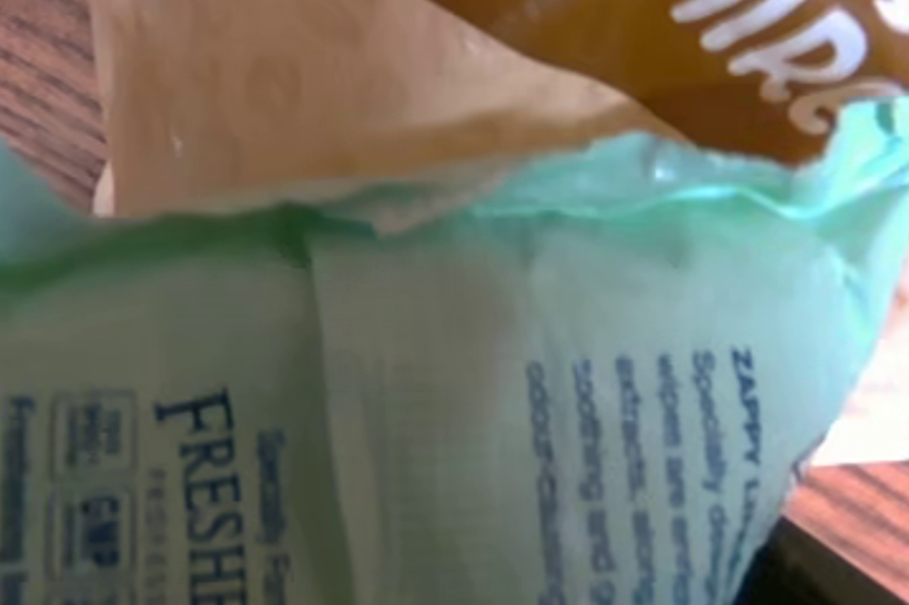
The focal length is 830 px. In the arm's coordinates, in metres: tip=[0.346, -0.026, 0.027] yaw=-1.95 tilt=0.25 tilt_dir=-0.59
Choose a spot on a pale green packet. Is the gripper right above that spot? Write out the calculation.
Pale green packet: at (297, 439)
Where the gripper would land: (396, 395)
Error right in the image: about -0.009 m
Error up in the image: about 0.025 m, after correcting for the viewing angle (in raw pixels, the point is below the landing spot)
Image right, in the arm's axes = (cos(yaw), sin(yaw)) = (cos(-1.95), sin(-1.95)) = (-0.370, -0.929)
Image up, in the arm's axes = (-sin(yaw), cos(yaw)) = (0.929, -0.370)
Move = error right * image right + error up * image up = -0.009 * (-0.370, -0.929) + 0.025 * (0.929, -0.370) = (0.027, -0.001) m
Target = tip + move = (0.346, -0.026) + (0.027, -0.001) = (0.373, -0.027) m
Distance to move = sqrt(0.027^2 + (-0.001)^2) = 0.027 m
Lined up (within 0.02 m)? 0.027 >= 0.02, so no
